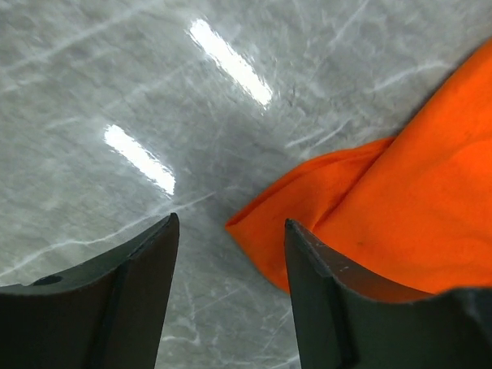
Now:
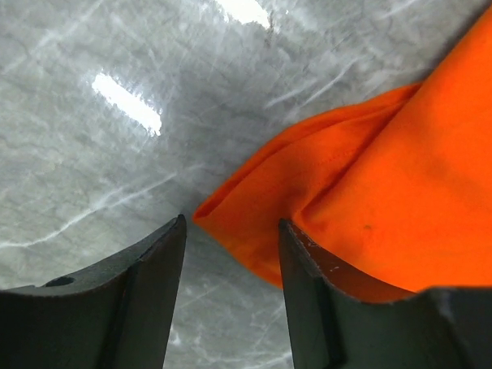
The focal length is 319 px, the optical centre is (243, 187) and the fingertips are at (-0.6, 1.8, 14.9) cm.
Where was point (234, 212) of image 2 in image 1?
[257, 225]
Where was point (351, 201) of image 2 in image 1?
[347, 222]
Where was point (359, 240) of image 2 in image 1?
[354, 253]
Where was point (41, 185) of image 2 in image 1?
[111, 194]
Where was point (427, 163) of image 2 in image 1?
[404, 195]
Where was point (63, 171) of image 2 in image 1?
[130, 183]
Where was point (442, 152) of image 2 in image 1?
[416, 187]
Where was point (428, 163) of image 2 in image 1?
[405, 195]
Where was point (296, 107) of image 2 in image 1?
[308, 148]
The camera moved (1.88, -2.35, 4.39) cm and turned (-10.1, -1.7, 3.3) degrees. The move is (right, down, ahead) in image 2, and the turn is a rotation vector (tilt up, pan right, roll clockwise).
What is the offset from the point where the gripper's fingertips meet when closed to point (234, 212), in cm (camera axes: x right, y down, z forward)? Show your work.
Same point in image 1: (257, 225)
Lens distortion: small
Without the rotation = (257, 225) rotated by (10.1, 1.7, -3.3) degrees = (267, 167)
Shift in y = 167 − 212 = -45 px
Pixels from centre = 167 − 187 = -20 px
Depth = (focal length × move down − pixels from centre × move ahead) ÷ shift = (319 × (-2.35) − (-20) × 4.39) ÷ (-45) = (-749.65 − (-87.8)) ÷ (-45) = -661.85 ÷ (-45) = 14.7 cm
Right of the camera = (x − centre x) × depth ÷ focal length = (234 − 243) × 14.7 ÷ 319 = -0.4 cm
Down from the camera = (y − centre y) × depth ÷ focal length = (212 − 187) × 14.7 ÷ 319 = 1.2 cm
Offset = (right, down, depth) − fingertips = (-0.4, 1.2, 14.7) − (-0.6, 1.8, 14.9) = (0.2, -0.6, -0.2) cm
If I closed now, would that point be between the fingertips? yes
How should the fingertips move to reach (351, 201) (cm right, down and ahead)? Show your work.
Same point in image 1: (347, 222)
Lens distortion: small
Without the rotation = (347, 222) rotated by (10.1, 1.7, -3.3) degrees = (358, 159)
Shift in y = 159 − 201 = -42 px
Pixels from centre = 159 − 187 = -28 px
Depth = (focal length × move down − pixels from centre × move ahead) ÷ shift = (319 × (-2.35) − (-28) × 4.39) ÷ (-42) = (-749.65 − (-122.92)) ÷ (-42) = -626.73 ÷ (-42) = 14.9 cm
Right of the camera = (x − centre x) × depth ÷ focal length = (351 − 243) × 14.9 ÷ 319 = 5.0 cm
Down from the camera = (y − centre y) × depth ÷ focal length = (201 − 187) × 14.9 ÷ 319 = 0.7 cm
Offset = (right, down, depth) − fingertips = (5.0, 0.7, 14.9) − (-0.6, 1.8, 14.9) = (5.6, -1.1, 0.0) cm
If I closed now, would that point be between the fingertips? no
